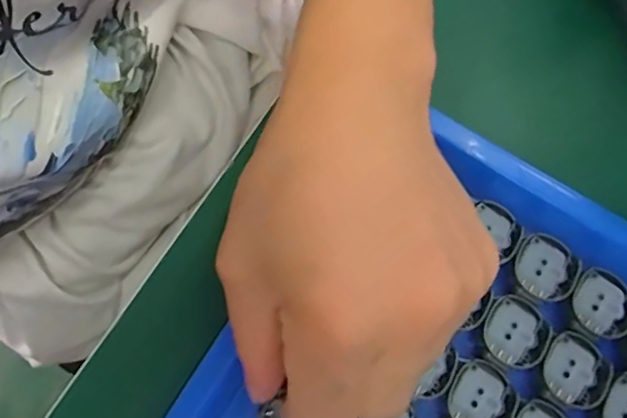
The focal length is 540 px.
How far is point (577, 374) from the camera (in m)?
0.207
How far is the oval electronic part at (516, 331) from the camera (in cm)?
21.6
